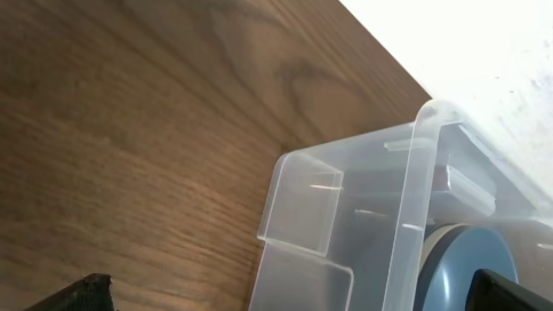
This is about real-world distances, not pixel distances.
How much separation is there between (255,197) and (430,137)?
13.8cm

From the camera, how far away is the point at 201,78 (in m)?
0.26

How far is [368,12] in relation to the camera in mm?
356

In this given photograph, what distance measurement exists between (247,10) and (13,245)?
21.4 cm

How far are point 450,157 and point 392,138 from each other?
6.2 cm

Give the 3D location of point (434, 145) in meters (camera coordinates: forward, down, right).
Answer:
(0.184, -0.005, 0.079)

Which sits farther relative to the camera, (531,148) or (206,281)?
(531,148)

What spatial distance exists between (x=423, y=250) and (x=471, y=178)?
0.07 metres

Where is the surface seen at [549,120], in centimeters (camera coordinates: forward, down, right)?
(41.8, -4.0, 31.4)

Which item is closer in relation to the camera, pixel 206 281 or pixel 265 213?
pixel 206 281

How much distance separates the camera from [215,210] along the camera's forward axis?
10.13 inches

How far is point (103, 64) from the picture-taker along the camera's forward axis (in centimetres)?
21.7

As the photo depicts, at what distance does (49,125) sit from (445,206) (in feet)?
0.90

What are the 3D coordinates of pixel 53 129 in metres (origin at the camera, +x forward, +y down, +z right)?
(0.199, -0.014, -0.119)

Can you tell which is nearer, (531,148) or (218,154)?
(218,154)

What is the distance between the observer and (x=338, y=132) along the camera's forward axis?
0.34 metres

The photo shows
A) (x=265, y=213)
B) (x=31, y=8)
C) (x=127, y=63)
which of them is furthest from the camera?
(x=265, y=213)

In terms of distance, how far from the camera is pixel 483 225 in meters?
0.32

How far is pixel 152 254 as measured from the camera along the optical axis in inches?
8.98

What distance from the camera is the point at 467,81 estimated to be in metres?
0.40

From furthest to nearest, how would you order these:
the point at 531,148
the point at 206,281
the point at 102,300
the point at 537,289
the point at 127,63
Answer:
the point at 531,148 > the point at 537,289 > the point at 206,281 > the point at 127,63 > the point at 102,300

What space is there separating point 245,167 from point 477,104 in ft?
1.03

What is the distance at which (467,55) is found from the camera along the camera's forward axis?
0.37 meters
